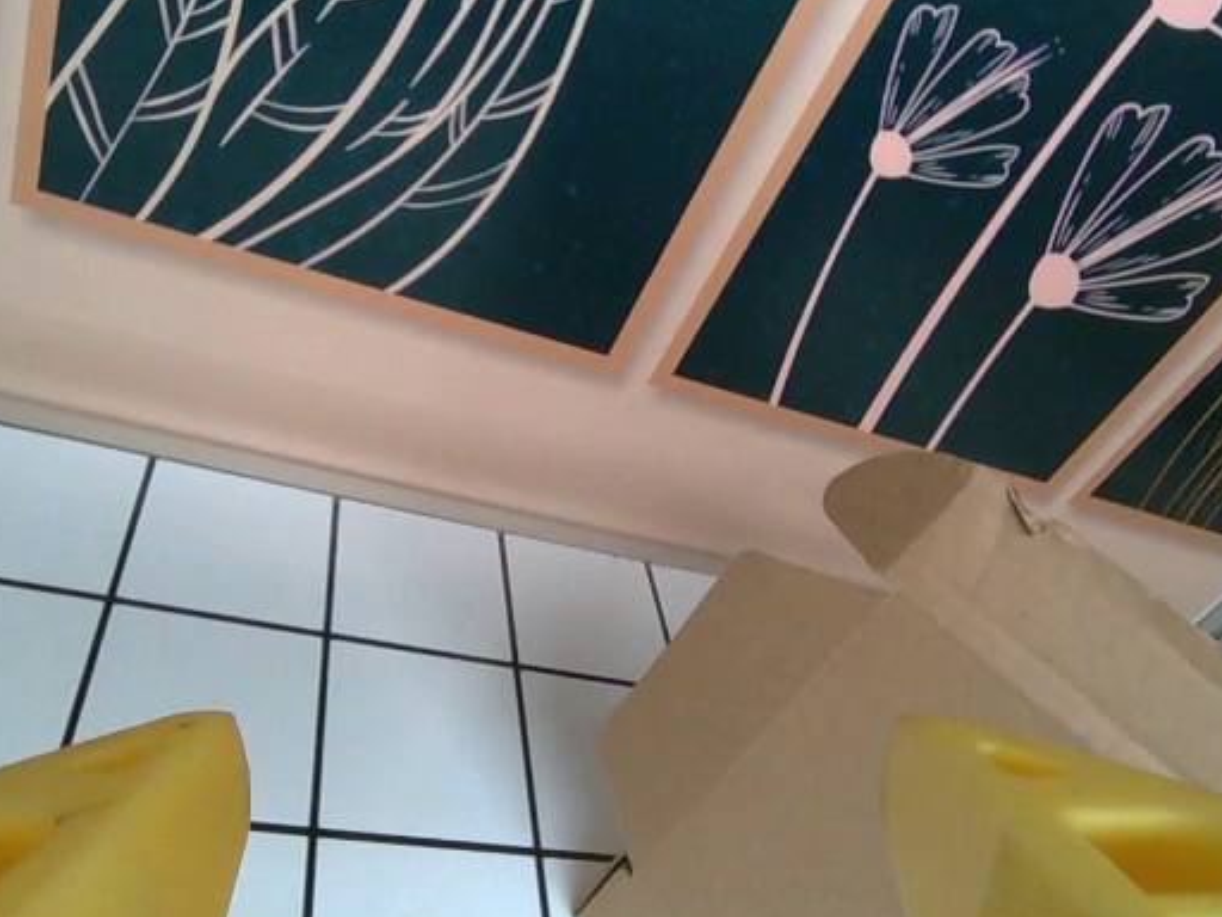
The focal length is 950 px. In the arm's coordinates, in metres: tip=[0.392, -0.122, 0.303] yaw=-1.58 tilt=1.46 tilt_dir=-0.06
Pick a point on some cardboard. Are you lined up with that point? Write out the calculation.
Cardboard: at (743, 751)
Spot straight below the gripper: below the image
Error right in the image: about 0.122 m
Error up in the image: about 0.132 m
Image right, in the arm's axes = (cos(yaw), sin(yaw)) = (cos(-1.58), sin(-1.58)) = (-0.009, -1.000)
Image up, in the arm's axes = (-sin(yaw), cos(yaw)) = (1.000, -0.009)
Move = error right * image right + error up * image up = 0.122 * (-0.009, -1.000) + 0.132 * (1.000, -0.009) = (0.131, -0.123) m
Goal = tip + move = (0.392, -0.122) + (0.131, -0.123) = (0.523, -0.245) m
Length of the move = sqrt(0.131^2 + (-0.123)^2) = 0.180 m
Lined up (within 0.02 m)? 0.180 >= 0.02, so no
